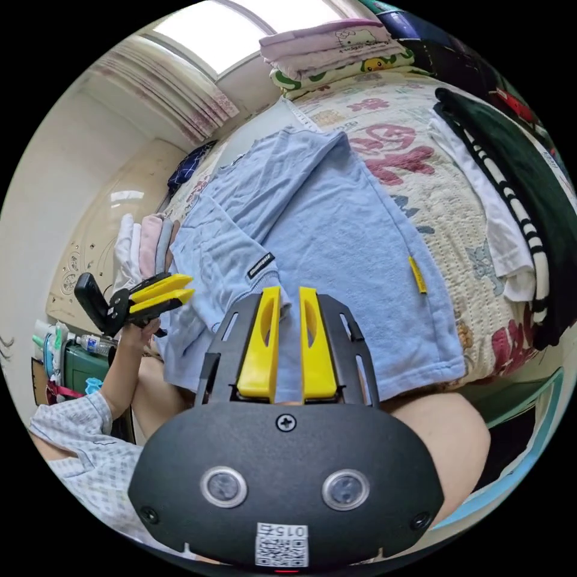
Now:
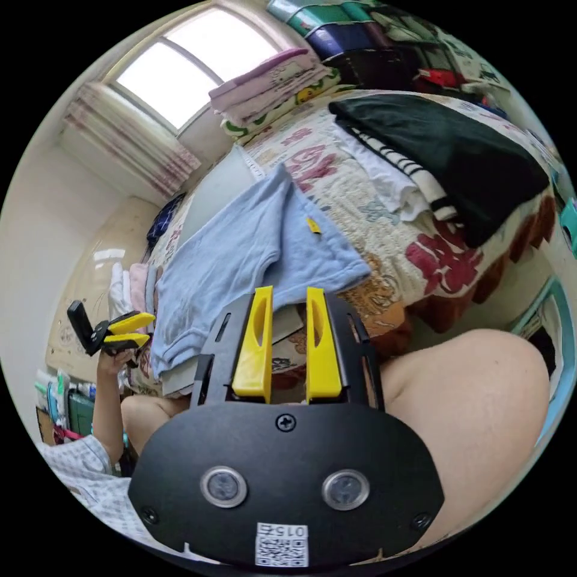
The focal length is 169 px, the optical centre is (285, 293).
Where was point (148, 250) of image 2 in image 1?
[168, 197]
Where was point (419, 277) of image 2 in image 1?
[491, 366]
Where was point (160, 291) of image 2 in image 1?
[173, 253]
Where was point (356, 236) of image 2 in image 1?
[458, 294]
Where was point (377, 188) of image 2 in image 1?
[490, 233]
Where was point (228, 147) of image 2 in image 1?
[273, 99]
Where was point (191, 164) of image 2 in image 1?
[227, 112]
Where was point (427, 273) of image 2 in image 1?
[497, 364]
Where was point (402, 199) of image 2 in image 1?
[515, 271]
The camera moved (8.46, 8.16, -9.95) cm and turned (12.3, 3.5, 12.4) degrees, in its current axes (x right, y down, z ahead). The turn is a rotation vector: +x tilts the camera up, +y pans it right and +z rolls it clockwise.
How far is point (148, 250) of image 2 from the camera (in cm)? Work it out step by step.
In image 1: (168, 197)
Lens distortion: too large to triangulate
Depth ≈ 155.5 cm
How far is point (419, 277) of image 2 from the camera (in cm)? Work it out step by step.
In image 1: (491, 366)
Lens distortion: too large to triangulate
Depth ≈ 20.4 cm
